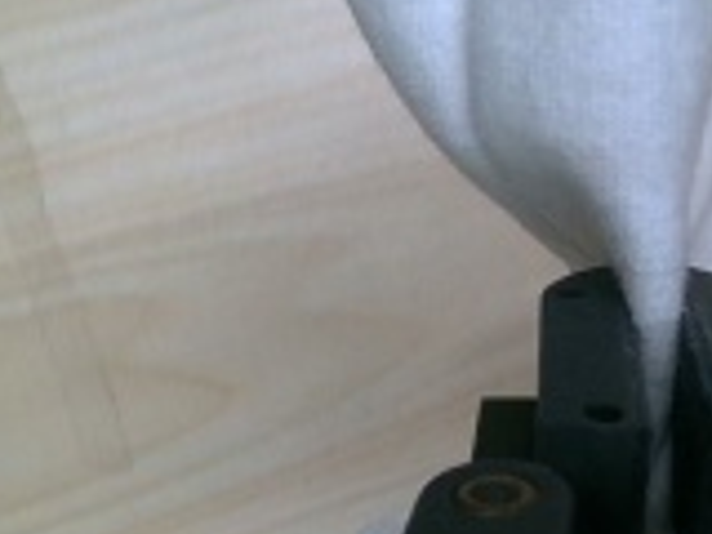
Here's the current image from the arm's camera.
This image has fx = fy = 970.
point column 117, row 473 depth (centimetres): 20.5
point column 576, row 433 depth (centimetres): 7.9
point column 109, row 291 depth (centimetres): 20.8
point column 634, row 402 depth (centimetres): 8.2
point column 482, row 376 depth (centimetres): 19.1
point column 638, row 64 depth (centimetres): 9.5
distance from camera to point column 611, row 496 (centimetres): 7.9
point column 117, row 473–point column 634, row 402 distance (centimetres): 14.5
